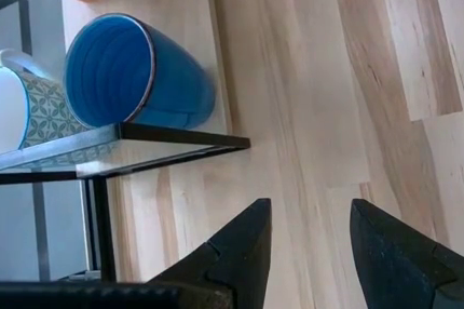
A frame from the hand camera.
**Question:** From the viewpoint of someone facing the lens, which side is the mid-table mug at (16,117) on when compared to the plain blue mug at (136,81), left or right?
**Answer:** right

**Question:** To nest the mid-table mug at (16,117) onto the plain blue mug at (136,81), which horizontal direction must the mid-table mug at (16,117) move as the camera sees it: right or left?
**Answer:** right

